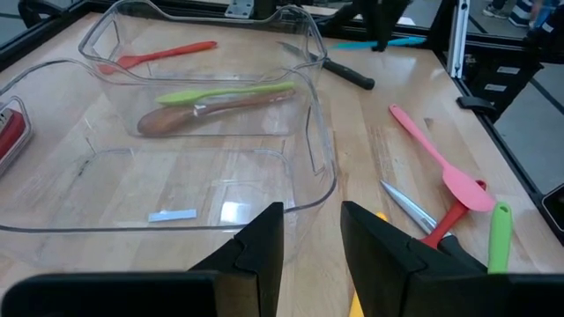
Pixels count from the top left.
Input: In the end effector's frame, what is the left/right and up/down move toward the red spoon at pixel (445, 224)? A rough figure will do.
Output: 15 cm to the right and 10 cm down
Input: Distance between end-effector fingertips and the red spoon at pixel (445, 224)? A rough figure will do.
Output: 23 cm
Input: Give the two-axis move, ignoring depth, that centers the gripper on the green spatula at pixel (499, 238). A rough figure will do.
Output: 18 cm to the right and 10 cm down
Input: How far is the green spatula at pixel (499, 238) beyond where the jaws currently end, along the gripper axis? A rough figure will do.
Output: 12 cm
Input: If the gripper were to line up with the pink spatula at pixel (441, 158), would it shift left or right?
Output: right
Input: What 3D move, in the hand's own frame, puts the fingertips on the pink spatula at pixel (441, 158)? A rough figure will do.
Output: 18 cm to the right, 6 cm down and 23 cm forward
